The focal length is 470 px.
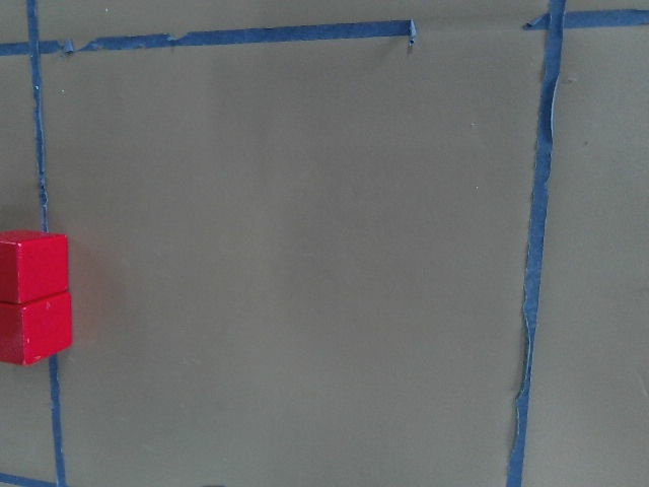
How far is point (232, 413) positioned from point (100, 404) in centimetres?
12.7

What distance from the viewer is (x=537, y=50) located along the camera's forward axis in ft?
0.998

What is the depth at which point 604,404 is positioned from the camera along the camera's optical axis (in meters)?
0.324

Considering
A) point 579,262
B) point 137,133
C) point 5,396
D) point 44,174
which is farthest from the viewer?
point 5,396

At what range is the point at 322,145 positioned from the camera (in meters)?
0.344

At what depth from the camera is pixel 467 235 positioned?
0.330 metres

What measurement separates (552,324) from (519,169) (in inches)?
4.30

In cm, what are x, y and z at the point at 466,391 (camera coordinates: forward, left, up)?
(34.5, -10.4, -11.0)

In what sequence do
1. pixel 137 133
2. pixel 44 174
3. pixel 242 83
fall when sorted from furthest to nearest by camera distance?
pixel 44 174, pixel 137 133, pixel 242 83

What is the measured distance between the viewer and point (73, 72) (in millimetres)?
380

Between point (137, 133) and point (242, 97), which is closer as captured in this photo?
point (242, 97)

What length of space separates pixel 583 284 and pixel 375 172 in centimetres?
16.1

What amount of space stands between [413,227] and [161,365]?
0.793 feet

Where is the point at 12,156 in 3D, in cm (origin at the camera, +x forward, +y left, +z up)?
(40.4, 27.1, 7.4)

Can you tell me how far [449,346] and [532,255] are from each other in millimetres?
87

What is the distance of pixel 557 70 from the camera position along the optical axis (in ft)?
0.996

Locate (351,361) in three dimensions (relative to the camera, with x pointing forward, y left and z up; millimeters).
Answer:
(361, -20, -92)

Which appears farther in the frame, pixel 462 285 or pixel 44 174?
pixel 44 174

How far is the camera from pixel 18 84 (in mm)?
393

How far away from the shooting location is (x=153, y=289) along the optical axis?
15.41 inches

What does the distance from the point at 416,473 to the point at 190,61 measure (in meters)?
0.361

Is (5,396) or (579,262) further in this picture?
(5,396)

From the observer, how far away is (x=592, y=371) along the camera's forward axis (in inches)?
12.74
